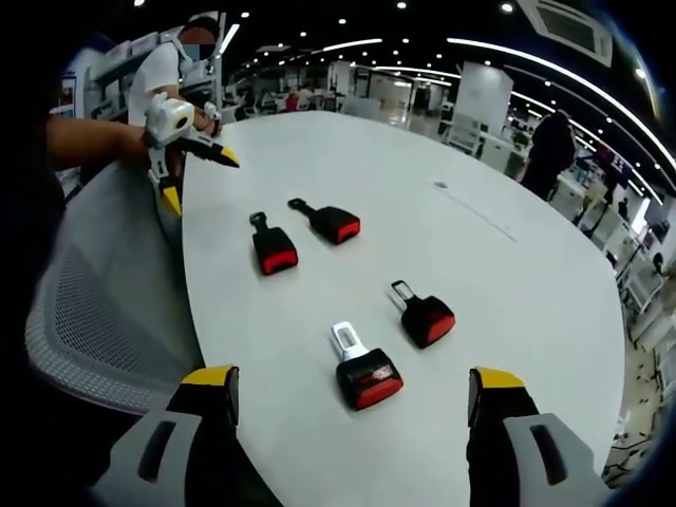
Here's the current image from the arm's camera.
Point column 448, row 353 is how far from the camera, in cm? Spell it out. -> twenty-two centimetres
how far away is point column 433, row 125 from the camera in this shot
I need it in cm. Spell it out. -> four hundred one centimetres
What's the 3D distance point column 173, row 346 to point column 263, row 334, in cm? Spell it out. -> eleven centimetres
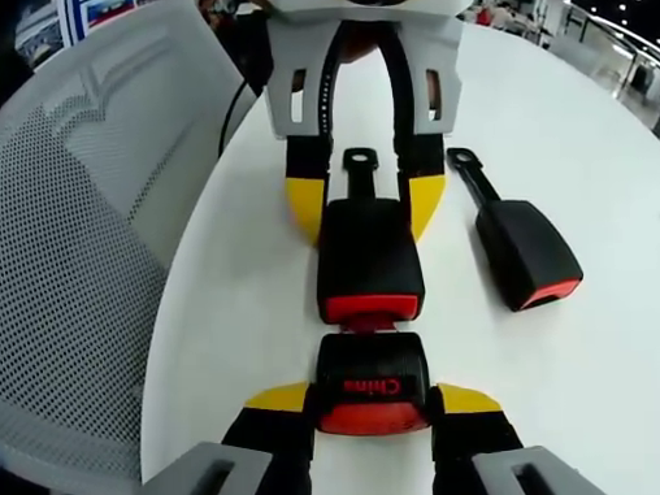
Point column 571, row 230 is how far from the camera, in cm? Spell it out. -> seventeen centimetres
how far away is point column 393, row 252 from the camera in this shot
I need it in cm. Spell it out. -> fourteen centimetres
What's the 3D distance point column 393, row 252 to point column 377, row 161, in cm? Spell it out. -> eleven centimetres
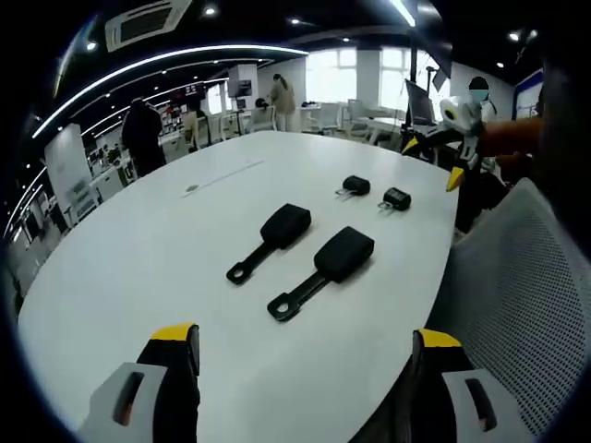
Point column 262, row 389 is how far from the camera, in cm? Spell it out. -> fourteen centimetres
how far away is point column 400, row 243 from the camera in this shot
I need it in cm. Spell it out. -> twenty-eight centimetres
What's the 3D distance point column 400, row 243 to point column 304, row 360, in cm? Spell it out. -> twenty-two centimetres
